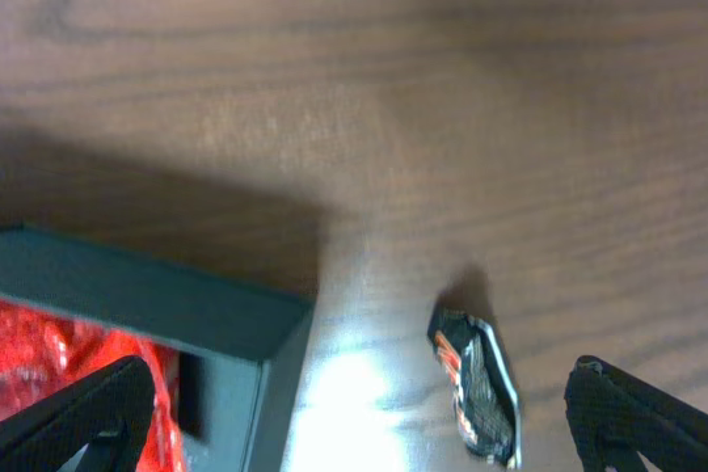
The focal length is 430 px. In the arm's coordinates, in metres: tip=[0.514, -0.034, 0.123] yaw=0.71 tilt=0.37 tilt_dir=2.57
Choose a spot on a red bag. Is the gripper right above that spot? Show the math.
Red bag: pixel (19, 353)
Going straight down, the gripper lands at: (385, 282)
Gap right in the image ≈ -0.167 m
Gap up in the image ≈ -0.029 m
Image right, in the arm's axes = (cos(yaw), sin(yaw)) = (cos(0.71), sin(0.71)) = (0.758, 0.652)
Image up, in the arm's axes = (-sin(yaw), cos(yaw)) = (-0.652, 0.758)
Move = gap right × image right + gap up × image up = -0.167 × (0.758, 0.652) + (-0.029) × (-0.652, 0.758) = (-0.108, -0.131) m
New position = tip + move = (0.514, -0.034) + (-0.108, -0.131) = (0.406, -0.165) m
Distance to move = √((-0.108)² + (-0.131)²) = 0.170 m
Lined up (within 0.02 m)? 0.170 ≥ 0.02, so no
